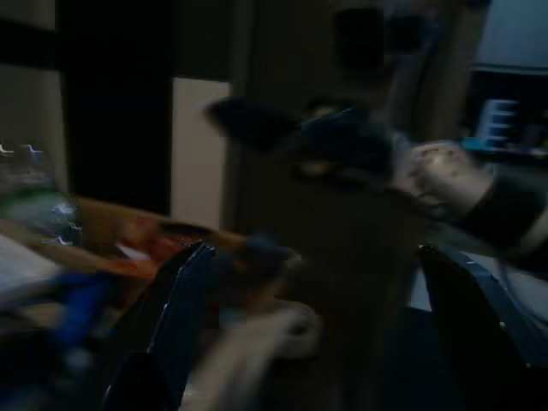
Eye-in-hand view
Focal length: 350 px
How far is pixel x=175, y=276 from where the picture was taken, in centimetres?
8 centimetres
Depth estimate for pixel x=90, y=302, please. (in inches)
8 inches
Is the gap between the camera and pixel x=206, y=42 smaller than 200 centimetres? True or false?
true
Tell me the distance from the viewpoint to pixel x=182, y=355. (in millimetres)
81 millimetres
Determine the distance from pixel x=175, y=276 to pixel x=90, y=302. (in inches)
7 inches
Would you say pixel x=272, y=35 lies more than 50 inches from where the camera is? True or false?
false
